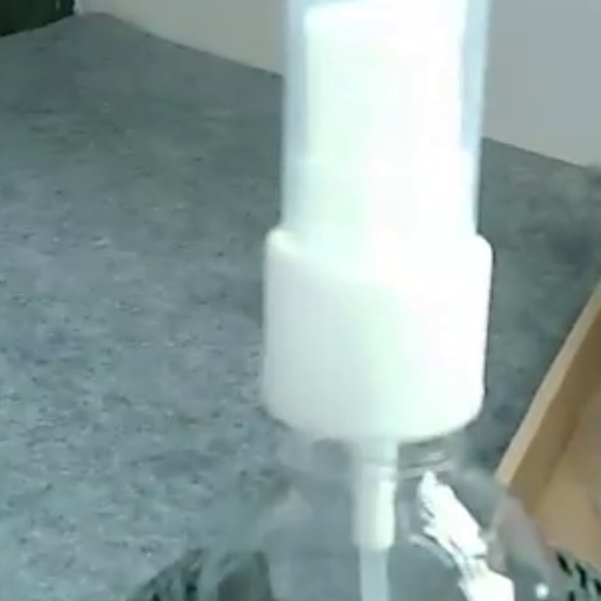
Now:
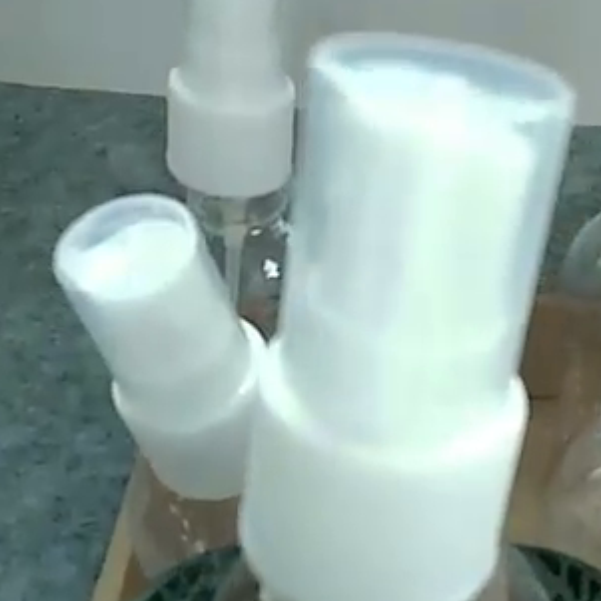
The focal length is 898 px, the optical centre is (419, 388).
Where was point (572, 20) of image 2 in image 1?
out of view
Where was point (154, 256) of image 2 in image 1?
out of view
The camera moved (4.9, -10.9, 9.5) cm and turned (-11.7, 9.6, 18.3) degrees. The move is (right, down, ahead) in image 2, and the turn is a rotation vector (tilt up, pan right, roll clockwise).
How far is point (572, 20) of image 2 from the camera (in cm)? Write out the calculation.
Same point in image 1: out of view, so can't triangulate
Depth by eye ≈ 30.7 cm
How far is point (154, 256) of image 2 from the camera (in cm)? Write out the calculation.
Same point in image 1: out of view, so can't triangulate
Depth by eye ≈ 10.9 cm
